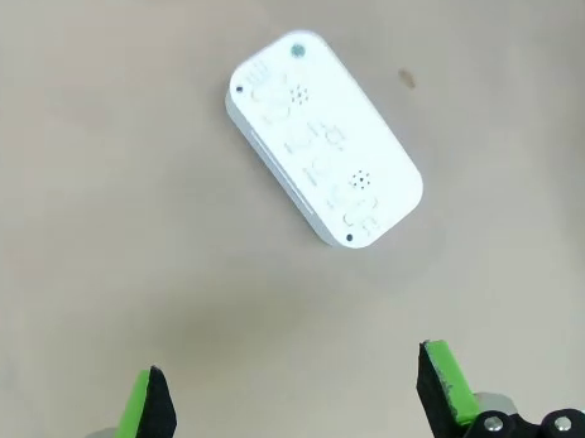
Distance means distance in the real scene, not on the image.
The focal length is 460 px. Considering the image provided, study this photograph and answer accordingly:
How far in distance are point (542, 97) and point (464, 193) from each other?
12.5 centimetres

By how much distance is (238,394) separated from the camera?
12.45 inches

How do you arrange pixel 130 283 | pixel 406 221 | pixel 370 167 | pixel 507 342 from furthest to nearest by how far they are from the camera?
pixel 507 342
pixel 406 221
pixel 130 283
pixel 370 167

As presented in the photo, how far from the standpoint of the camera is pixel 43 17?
28.2 cm

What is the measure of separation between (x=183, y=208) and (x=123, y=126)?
0.235 feet

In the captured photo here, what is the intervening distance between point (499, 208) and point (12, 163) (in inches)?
14.80

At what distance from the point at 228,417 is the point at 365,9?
326 millimetres

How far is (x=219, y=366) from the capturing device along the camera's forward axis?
1.027 ft

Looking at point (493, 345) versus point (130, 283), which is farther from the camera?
point (493, 345)

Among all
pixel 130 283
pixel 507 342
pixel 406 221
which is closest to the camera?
pixel 130 283

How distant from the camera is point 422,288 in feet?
1.109

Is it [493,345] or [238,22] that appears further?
[493,345]

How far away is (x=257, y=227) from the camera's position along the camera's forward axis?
0.315m

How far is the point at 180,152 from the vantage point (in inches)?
11.96

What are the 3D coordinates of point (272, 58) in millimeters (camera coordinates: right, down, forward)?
(-12, -98, 267)

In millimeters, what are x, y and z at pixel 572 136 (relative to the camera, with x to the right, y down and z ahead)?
(259, -77, 363)

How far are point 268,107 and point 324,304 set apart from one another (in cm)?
14.5

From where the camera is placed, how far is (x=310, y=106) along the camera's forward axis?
27.2 cm

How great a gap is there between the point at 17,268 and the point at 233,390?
18.2cm

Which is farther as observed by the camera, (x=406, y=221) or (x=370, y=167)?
(x=406, y=221)

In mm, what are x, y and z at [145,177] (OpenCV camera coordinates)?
(-100, -29, 300)

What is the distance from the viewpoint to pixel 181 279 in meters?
0.306

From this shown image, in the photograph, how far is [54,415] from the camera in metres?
0.292
